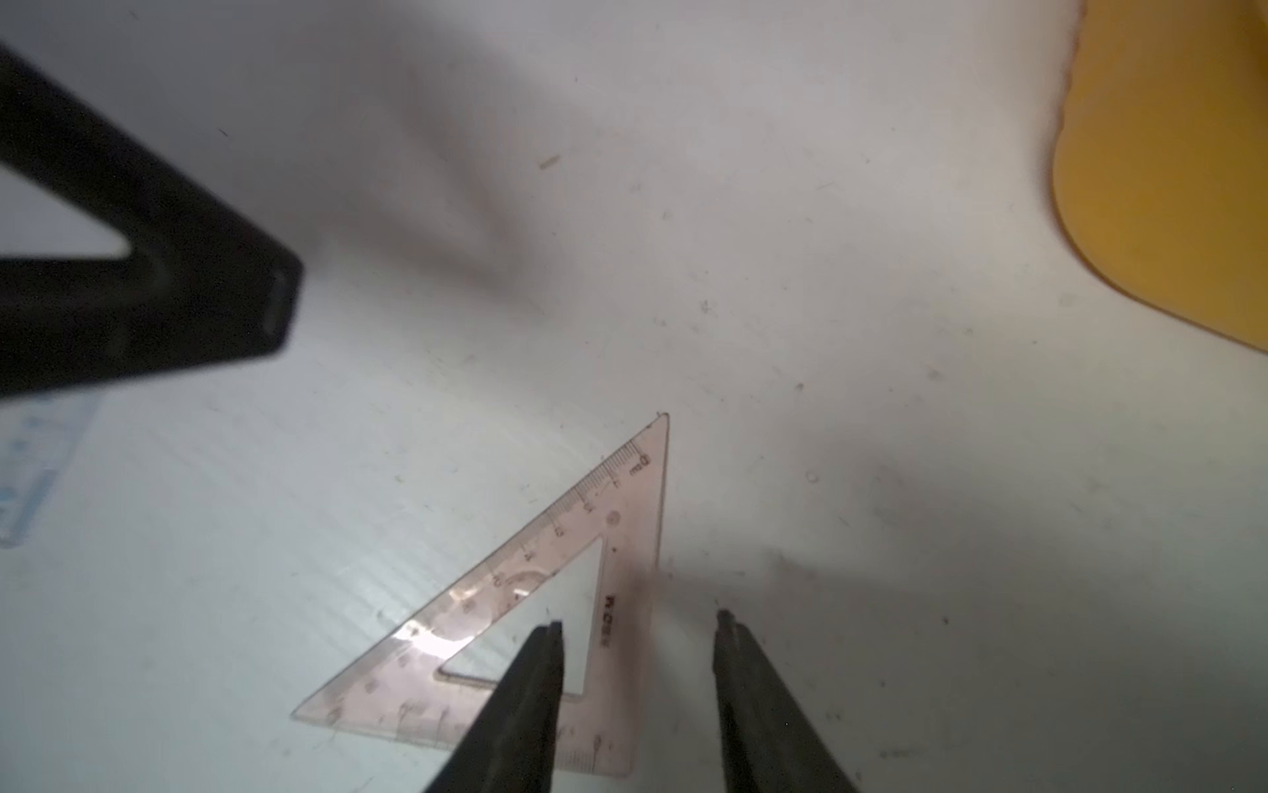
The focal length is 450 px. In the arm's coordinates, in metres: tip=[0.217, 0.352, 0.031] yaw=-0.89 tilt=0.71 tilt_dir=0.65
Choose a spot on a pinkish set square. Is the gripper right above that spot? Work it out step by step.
Pinkish set square: at (541, 548)
Spot straight below the gripper: (633, 621)
Gap right in the picture ≈ -0.025 m
Gap up in the picture ≈ 0.017 m
Picture right, in the arm's axes = (cos(yaw), sin(yaw)) = (cos(-0.89), sin(-0.89)) = (0.629, -0.777)
Picture up, in the arm's axes = (-sin(yaw), cos(yaw)) = (0.777, 0.629)
Move = gap right × picture right + gap up × picture up = -0.025 × (0.629, -0.777) + 0.017 × (0.777, 0.629) = (-0.003, 0.030) m
Target = tip + move = (0.217, 0.352) + (-0.003, 0.030) = (0.214, 0.382) m
Length of the move = √((-0.003)² + 0.030²) = 0.030 m
Lined up (within 0.02 m)? 0.030 ≥ 0.02, so no
